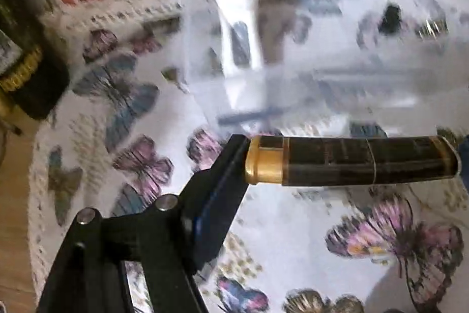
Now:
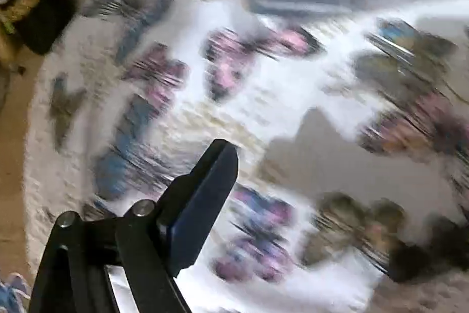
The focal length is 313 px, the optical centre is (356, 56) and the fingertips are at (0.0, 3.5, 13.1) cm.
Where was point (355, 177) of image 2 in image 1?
[322, 275]
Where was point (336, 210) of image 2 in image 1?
[305, 301]
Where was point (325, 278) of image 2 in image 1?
out of view
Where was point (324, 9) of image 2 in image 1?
[298, 109]
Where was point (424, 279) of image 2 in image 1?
out of view
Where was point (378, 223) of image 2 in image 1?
out of view
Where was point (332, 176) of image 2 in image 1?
[302, 273]
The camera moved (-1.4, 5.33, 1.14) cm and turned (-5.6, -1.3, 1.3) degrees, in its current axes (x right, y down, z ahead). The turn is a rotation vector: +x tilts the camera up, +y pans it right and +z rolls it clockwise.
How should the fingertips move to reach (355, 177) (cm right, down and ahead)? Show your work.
Match in image 1: (322, 275)
Lens distortion: too large to triangulate
Depth ≈ 15.6 cm
Right of the camera ≈ 0.0 cm
Down from the camera ≈ 6.3 cm
From the fingertips = (right, down, depth) - fingertips = (0.0, 6.3, 15.6) - (0.0, 3.5, 13.1) = (0.0, 2.8, 2.5) cm
Between the fingers? no
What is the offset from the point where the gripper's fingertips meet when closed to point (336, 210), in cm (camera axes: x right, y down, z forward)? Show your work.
Match in image 1: (305, 301)
Lens distortion: too large to triangulate
Depth ≈ 14.4 cm
Right of the camera ≈ -1.0 cm
Down from the camera ≈ 7.7 cm
From the fingertips = (right, down, depth) - fingertips = (-1.0, 7.7, 14.4) - (0.0, 3.5, 13.1) = (-1.0, 4.2, 1.3) cm
Between the fingers? no
